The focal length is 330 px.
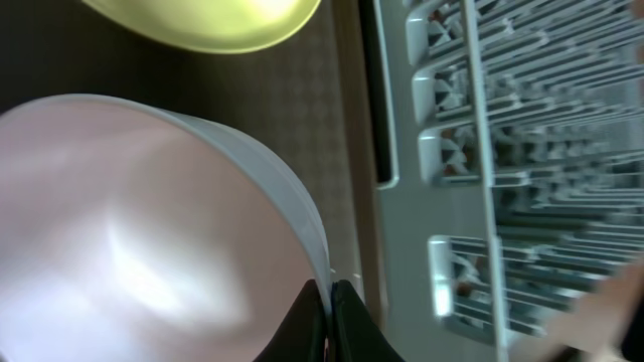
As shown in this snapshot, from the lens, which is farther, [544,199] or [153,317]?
[544,199]

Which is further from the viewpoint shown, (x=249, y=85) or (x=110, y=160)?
(x=249, y=85)

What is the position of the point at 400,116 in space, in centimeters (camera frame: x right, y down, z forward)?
(5.3, -4.6, 22.8)

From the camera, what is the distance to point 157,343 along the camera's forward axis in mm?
133

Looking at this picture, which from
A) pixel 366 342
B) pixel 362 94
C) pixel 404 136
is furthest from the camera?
pixel 362 94

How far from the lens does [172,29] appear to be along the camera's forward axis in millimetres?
181

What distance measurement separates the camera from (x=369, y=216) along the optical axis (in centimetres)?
25.1

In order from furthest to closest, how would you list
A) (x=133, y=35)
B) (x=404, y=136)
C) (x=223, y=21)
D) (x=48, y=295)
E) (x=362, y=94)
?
(x=362, y=94), (x=404, y=136), (x=223, y=21), (x=133, y=35), (x=48, y=295)

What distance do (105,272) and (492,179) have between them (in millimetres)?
195

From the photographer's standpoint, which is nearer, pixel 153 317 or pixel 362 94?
pixel 153 317

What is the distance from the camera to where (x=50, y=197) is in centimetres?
11.5

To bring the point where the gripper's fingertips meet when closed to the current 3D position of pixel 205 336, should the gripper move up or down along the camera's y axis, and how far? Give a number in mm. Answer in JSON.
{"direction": "down", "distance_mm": 32}

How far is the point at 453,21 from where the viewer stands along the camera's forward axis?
19.4cm

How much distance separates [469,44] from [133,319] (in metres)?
0.215

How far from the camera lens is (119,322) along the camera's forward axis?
130mm

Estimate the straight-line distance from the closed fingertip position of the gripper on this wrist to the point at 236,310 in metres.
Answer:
0.059

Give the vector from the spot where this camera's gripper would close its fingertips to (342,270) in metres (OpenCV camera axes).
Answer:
(0.015, 0.033, 0.148)

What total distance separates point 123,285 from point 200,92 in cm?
11.5

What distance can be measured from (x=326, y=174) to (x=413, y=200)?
0.210 ft

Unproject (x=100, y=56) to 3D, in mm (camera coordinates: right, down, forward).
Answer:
(-116, -65, 168)

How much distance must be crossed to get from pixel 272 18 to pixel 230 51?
0.043 m

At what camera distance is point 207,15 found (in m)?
0.193

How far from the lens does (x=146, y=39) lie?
0.590 feet

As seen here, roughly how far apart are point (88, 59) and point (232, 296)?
0.140 meters

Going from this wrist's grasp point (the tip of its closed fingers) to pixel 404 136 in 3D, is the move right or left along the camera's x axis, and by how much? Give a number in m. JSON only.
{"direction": "right", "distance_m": 0.056}

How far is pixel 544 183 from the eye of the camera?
1.287 ft

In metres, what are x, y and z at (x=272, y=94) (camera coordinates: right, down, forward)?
(-0.035, -0.059, 0.220)
